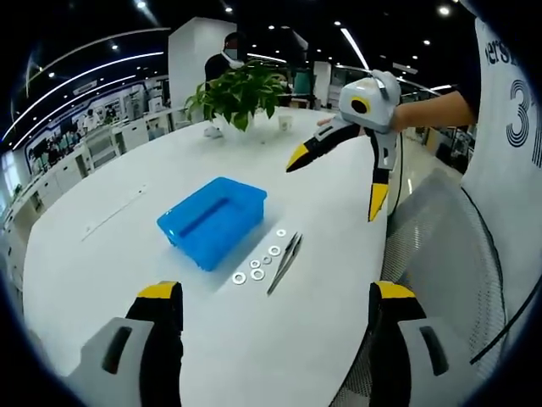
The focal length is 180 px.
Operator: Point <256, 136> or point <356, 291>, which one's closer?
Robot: Point <356, 291>.
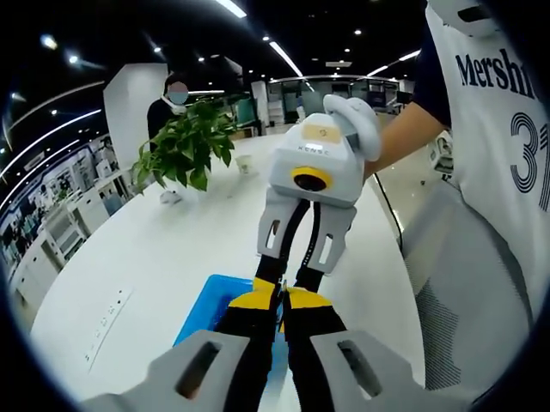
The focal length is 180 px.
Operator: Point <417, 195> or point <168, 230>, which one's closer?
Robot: Point <168, 230>.
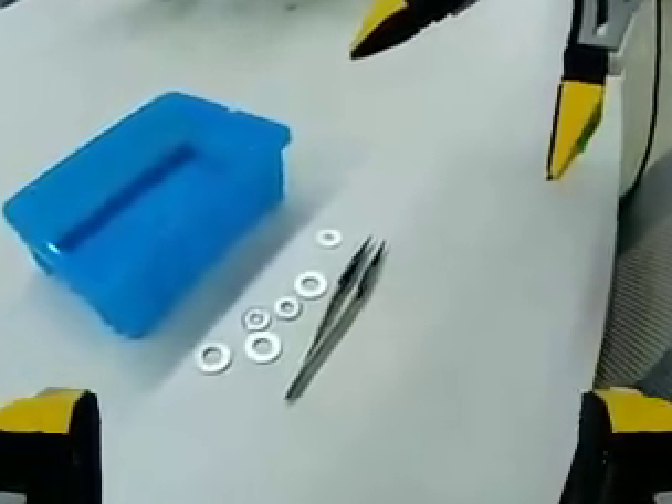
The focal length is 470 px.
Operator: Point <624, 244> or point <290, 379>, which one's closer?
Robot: Point <290, 379>.
